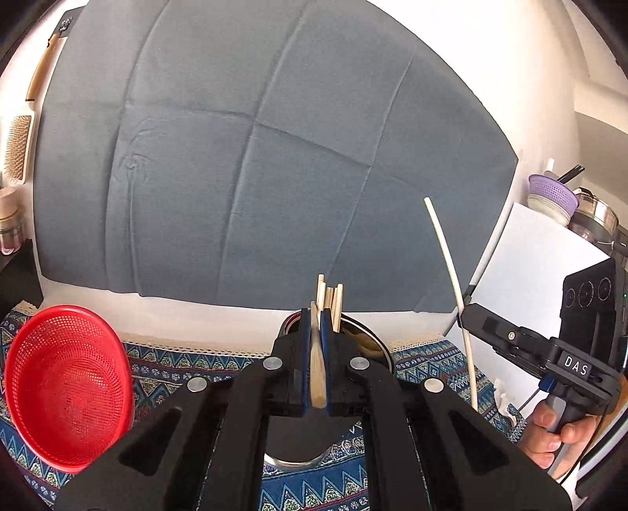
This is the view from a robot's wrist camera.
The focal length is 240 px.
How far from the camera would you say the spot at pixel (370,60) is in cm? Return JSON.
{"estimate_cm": 29.5}

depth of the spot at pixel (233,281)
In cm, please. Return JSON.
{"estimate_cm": 39.9}

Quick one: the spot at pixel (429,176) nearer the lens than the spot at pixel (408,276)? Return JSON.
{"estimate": true}

